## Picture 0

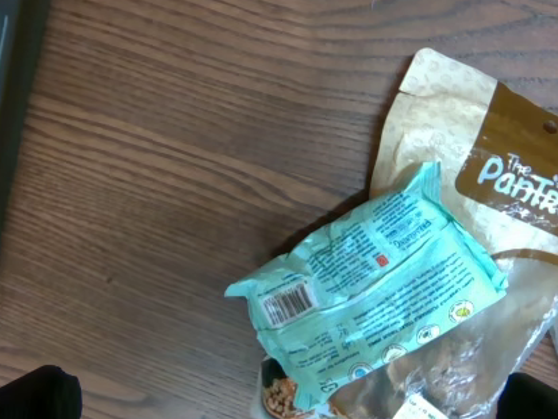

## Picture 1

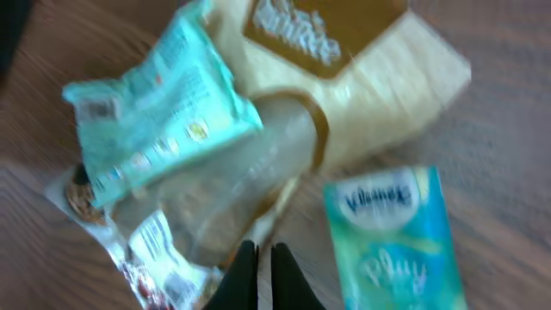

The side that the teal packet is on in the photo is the right.
